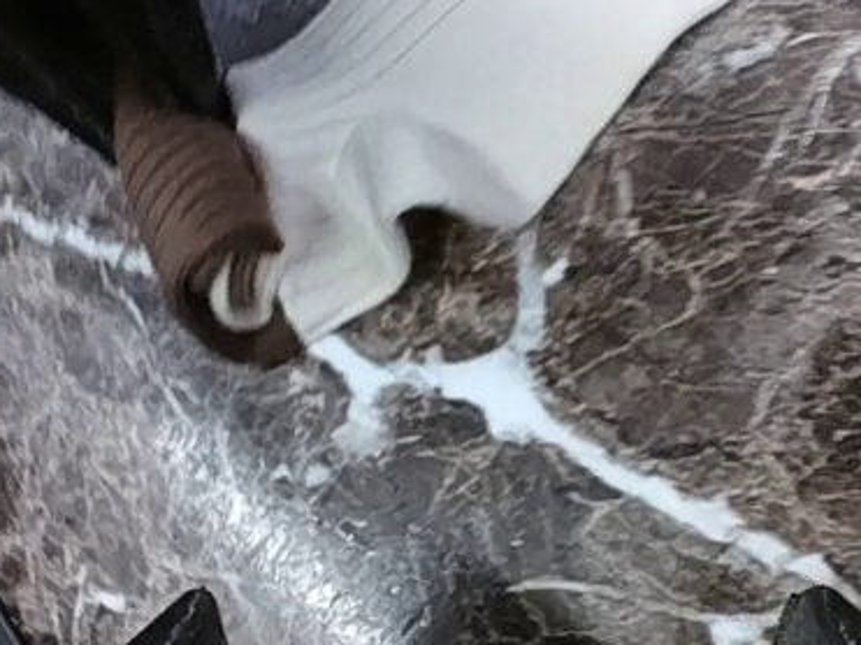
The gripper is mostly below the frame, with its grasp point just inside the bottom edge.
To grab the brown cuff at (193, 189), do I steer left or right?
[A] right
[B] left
[B]
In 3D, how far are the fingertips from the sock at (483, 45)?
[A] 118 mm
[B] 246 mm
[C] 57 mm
[A]
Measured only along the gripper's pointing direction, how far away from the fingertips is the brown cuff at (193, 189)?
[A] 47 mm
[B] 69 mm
[B]
